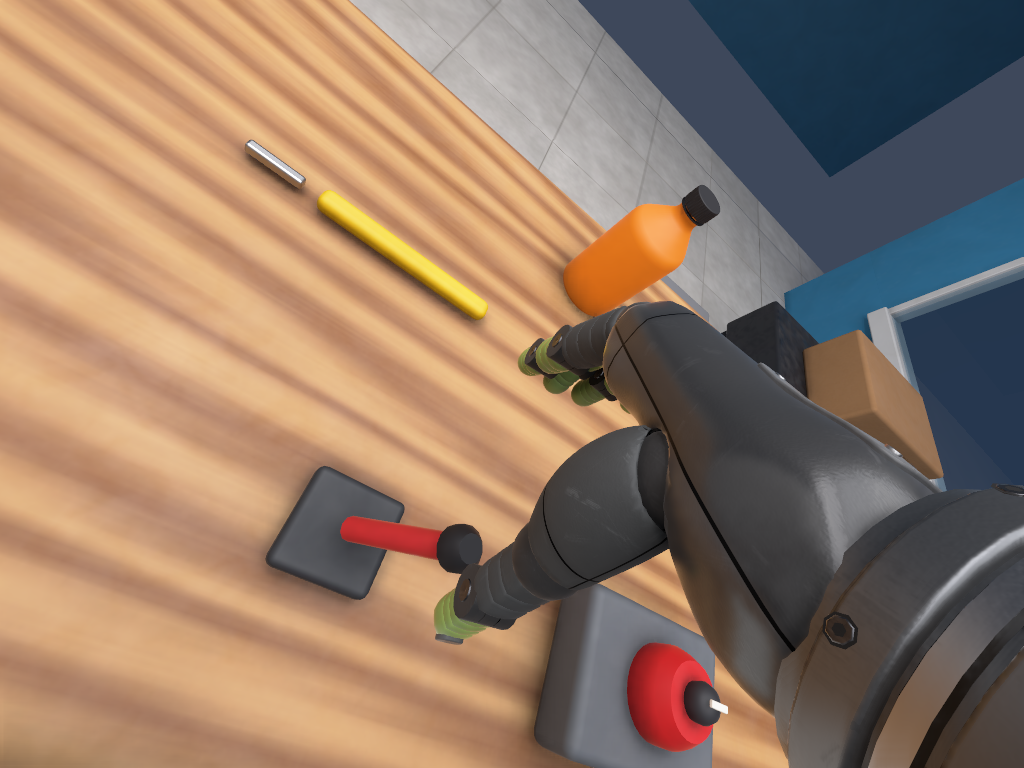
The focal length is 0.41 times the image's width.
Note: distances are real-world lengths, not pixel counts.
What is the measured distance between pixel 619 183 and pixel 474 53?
97.6cm

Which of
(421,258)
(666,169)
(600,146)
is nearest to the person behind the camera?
(421,258)

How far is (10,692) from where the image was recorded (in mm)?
213

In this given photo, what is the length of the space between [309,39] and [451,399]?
15.75 inches

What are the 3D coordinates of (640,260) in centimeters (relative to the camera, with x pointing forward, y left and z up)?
(46.7, -13.5, 13.0)

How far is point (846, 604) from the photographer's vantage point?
0.182 ft

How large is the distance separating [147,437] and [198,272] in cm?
12.3

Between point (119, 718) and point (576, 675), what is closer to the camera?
point (119, 718)

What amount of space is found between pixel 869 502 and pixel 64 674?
34.5 cm

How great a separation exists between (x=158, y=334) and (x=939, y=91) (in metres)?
7.122

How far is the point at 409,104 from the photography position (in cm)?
50.6

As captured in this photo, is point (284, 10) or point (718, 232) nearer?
point (284, 10)

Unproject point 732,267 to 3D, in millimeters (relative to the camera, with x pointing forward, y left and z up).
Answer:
(2973, -1474, 779)

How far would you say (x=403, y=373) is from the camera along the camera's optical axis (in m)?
0.387

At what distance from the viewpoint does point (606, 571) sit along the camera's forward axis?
106 mm

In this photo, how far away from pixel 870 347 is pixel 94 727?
79.31 inches

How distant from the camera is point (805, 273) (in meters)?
3.786

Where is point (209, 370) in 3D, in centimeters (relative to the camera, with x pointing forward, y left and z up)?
(30.5, 20.7, 0.9)

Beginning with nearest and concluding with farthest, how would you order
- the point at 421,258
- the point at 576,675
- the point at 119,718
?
the point at 119,718
the point at 576,675
the point at 421,258

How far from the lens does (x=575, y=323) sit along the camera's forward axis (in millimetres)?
539

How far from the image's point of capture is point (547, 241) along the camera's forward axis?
563 mm

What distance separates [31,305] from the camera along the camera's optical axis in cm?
26.5

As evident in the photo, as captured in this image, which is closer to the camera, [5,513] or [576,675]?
[5,513]
